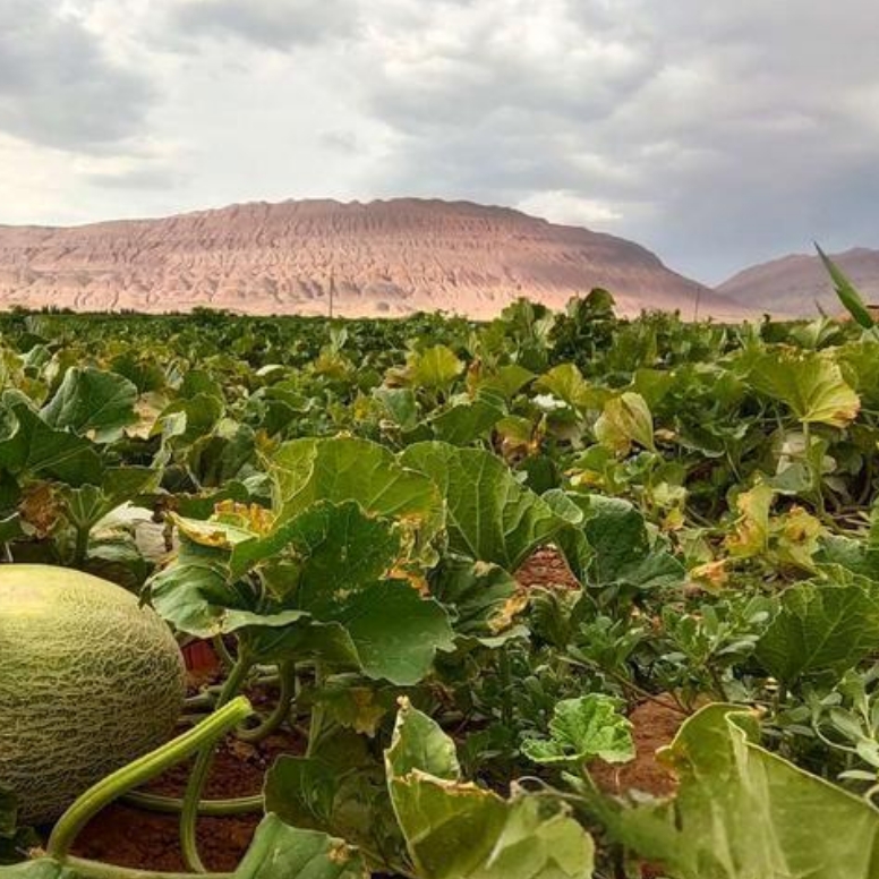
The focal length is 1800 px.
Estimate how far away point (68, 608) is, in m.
1.268
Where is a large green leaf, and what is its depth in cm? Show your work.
Location: (307, 589)
Opposite edges: (169, 566), (451, 624)
Span in the image = √((451 - 169)² + (624 - 566)²) = 288 px
Physical span ≈ 17.0 cm
Depth = focal length · physical span / span in the image = 1800 · 17.0 / 288 = 106.2 cm
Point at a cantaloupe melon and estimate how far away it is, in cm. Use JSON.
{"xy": [17, 696], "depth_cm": 121.4}
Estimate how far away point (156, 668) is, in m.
1.296
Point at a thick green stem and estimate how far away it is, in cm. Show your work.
Location: (205, 768)
Opposite edges: (185, 864), (244, 643)
Span in the image = √((244 - 185)² + (864 - 643)²) = 229 px
Physical span ≈ 14.6 cm
Depth = focal length · physical span / span in the image = 1800 · 14.6 / 229 = 114.8 cm
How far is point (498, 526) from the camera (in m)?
1.220
